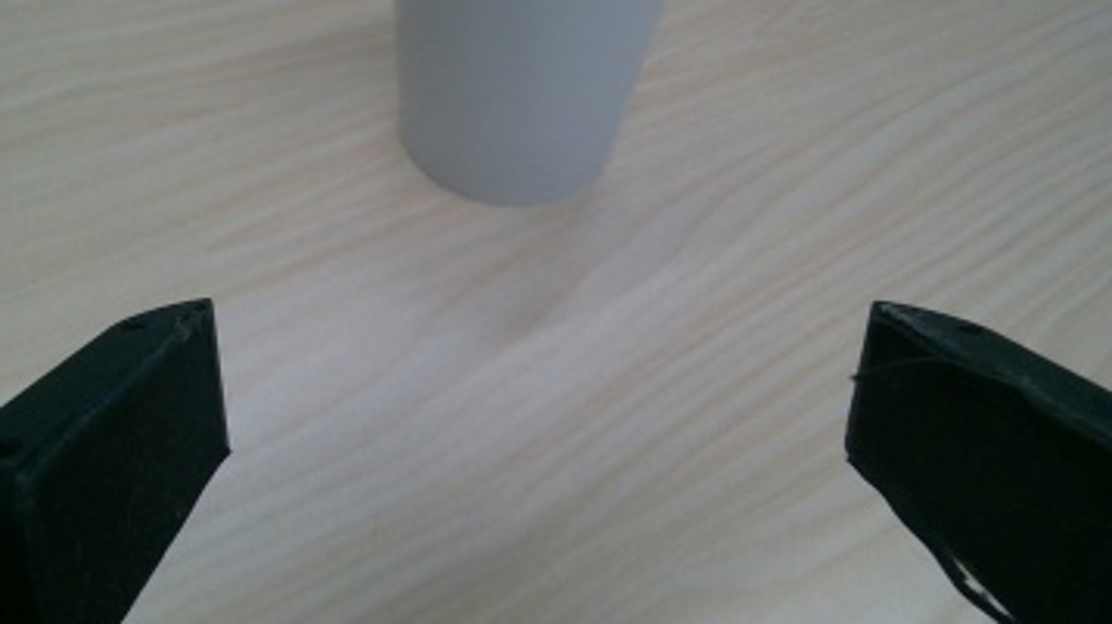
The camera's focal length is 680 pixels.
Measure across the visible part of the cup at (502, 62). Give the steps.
Actual size ≈ 7.6 cm
Endpoints: (399, 62), (641, 62)
Apparent size = 641 - 399 = 242 px
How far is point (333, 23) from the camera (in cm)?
28.7
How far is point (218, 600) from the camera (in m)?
0.165
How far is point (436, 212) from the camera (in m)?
0.235
